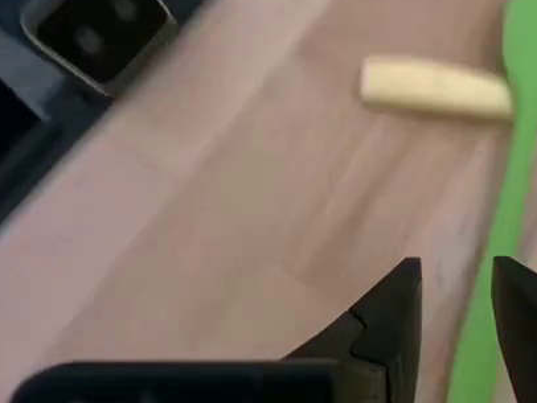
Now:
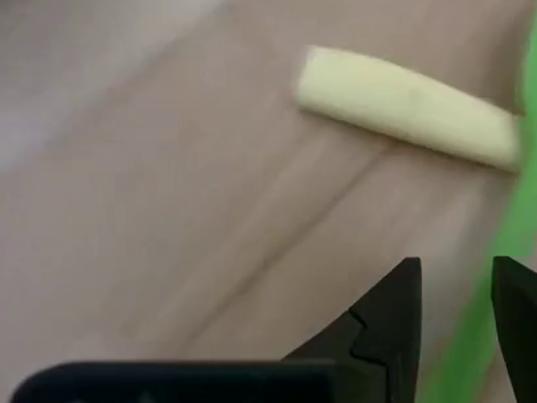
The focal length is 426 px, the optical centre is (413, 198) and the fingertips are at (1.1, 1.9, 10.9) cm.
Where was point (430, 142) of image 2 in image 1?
[451, 112]
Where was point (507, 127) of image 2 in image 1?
[502, 91]
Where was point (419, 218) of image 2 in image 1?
[452, 167]
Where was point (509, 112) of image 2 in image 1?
[502, 79]
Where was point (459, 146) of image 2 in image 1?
[472, 114]
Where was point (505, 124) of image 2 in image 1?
[501, 89]
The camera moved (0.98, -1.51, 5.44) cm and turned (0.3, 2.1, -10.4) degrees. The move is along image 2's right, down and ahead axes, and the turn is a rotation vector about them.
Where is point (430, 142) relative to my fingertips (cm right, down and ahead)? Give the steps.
Same point in image 1: (451, 112)
Lens distortion: small
With the camera's turn undone = (451, 112) rotated by (-0.3, -2.1, 10.4) degrees = (450, 121)
Shift in y = 121 − 142 = -21 px
Pixels from centre = 121 − 198 = -77 px
Depth = (focal length × move down − pixels from centre × move ahead) / shift = (426 × (-1.51) − (-77) × 5.44) / (-21) = (-643.26 − (-418.88)) / (-21) = -224.38 / (-21) = 10.7 cm
Right of the camera = (x − centre x) × depth / focal length = (430 − 413) × 10.7 / 426 = 0.4 cm
Down from the camera = (y − centre y) × depth / focal length = (142 − 198) × 10.7 / 426 = -1.4 cm
Offset = (right, down, depth) − fingertips = (0.4, -1.4, 10.7) − (1.1, 1.9, 10.9) = (-0.7, -3.3, -0.2) cm
Is that point where the fingertips would close? no
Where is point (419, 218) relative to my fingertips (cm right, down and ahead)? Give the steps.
Same point in image 1: (452, 167)
Lens distortion: small
With the camera's turn undone = (452, 167) rotated by (-0.3, -2.1, 10.4) degrees = (441, 175)
Shift in y = 175 − 218 = -43 px
Pixels from centre = 175 − 198 = -23 px
Depth = (focal length × move down − pixels from centre × move ahead) / shift = (426 × (-1.51) − (-23) × 5.44) / (-43) = (-643.26 − (-125.12)) / (-43) = -518.14 / (-43) = 12.0 cm
Right of the camera = (x − centre x) × depth / focal length = (419 − 413) × 12.0 / 426 = 0.2 cm
Down from the camera = (y − centre y) × depth / focal length = (218 − 198) × 12.0 / 426 = 0.6 cm
Offset = (right, down, depth) − fingertips = (0.2, 0.6, 12.0) − (1.1, 1.9, 10.9) = (-0.9, -1.3, 1.1) cm
Is that point where the fingertips would close? maybe
